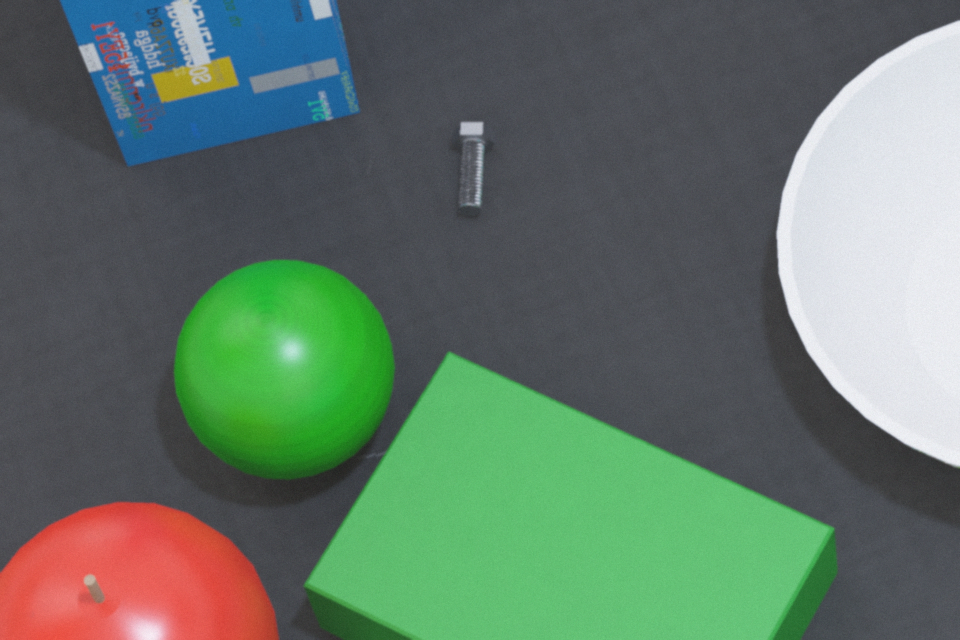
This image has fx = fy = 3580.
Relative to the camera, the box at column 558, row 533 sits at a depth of 0.81 m.
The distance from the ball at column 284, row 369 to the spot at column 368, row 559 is 0.05 m.
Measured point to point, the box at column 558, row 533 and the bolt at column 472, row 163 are 0.11 m apart.
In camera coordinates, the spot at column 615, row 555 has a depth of 0.81 m.
